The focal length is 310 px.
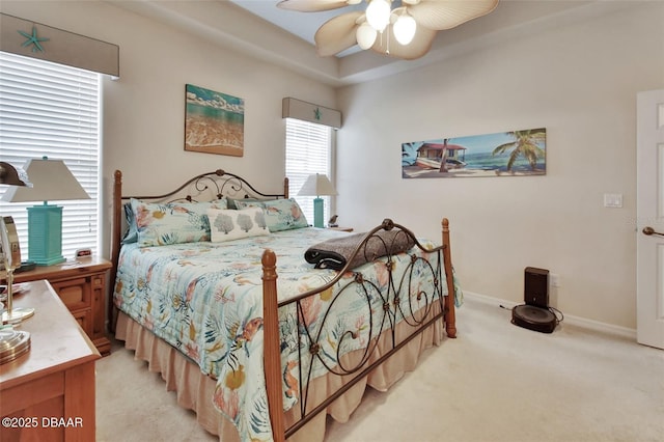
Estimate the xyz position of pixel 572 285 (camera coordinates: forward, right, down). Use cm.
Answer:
(289, 223, 60)

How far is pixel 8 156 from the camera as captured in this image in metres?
2.20

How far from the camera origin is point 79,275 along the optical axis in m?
2.10

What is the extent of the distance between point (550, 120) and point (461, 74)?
1078 millimetres

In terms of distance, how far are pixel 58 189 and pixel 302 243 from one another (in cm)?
168

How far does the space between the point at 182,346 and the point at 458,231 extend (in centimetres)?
301

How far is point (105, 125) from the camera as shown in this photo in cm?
259

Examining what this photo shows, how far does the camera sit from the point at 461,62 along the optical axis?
347 cm

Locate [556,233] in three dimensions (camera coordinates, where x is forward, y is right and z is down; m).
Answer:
(2.95, 2.13, 0.12)

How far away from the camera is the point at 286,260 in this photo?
1933mm

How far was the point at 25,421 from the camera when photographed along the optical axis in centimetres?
78

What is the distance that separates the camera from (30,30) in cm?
219

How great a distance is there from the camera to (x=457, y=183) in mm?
3555

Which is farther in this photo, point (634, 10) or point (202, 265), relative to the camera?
point (634, 10)

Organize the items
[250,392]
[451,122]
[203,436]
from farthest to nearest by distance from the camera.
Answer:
[451,122] > [203,436] > [250,392]

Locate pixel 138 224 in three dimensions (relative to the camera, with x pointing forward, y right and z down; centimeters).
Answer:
(243, -151, 3)

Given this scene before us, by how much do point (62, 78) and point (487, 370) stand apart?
380 centimetres

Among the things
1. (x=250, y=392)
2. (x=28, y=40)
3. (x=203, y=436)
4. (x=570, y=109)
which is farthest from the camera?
(x=570, y=109)

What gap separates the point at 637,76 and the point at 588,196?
3.32 feet

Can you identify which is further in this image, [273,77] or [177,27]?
[273,77]

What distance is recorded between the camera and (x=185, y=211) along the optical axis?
2.68 m

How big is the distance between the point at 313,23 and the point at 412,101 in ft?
4.79

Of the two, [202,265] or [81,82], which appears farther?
[81,82]
